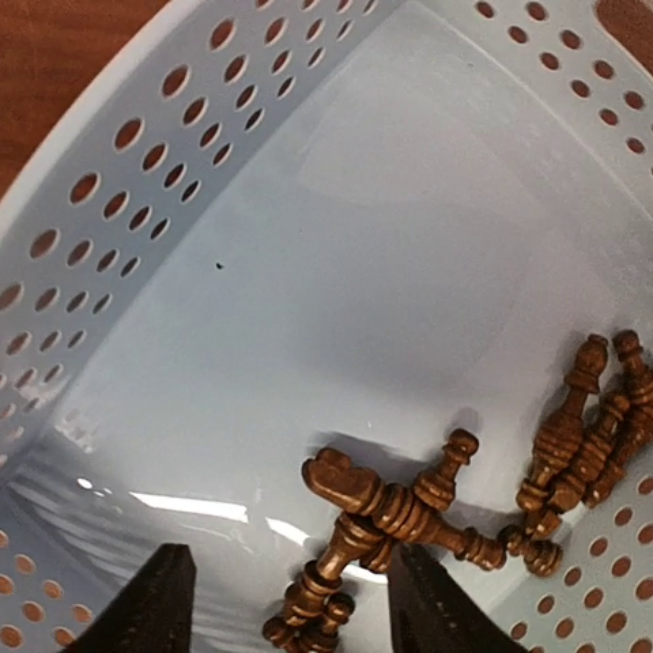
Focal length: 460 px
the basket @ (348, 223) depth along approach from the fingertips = 0.092 meters
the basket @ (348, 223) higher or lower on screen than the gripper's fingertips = higher
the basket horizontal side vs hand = right
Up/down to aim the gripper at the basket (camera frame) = up
